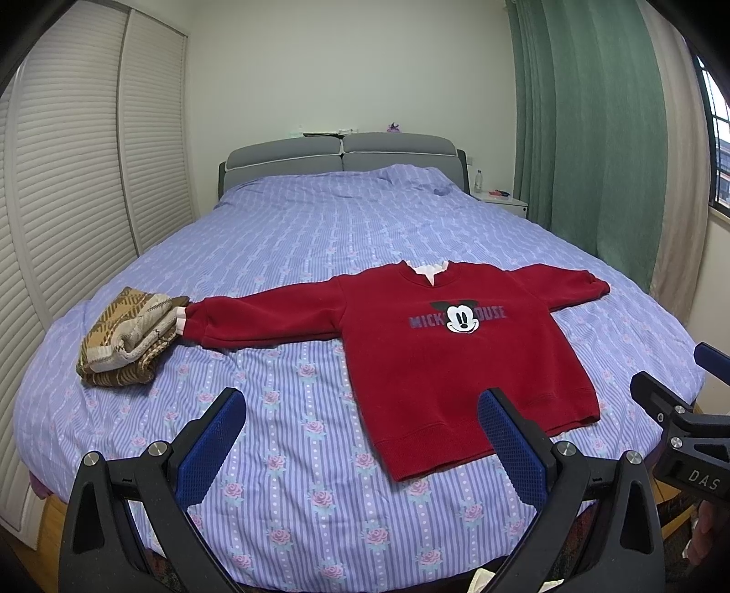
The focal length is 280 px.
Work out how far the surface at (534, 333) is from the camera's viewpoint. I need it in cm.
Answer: 38.5
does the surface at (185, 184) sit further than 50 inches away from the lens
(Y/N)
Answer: Y
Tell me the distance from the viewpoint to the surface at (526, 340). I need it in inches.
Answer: 14.8
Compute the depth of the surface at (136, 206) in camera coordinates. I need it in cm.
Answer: 124.0
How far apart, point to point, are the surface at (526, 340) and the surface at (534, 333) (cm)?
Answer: 2.6
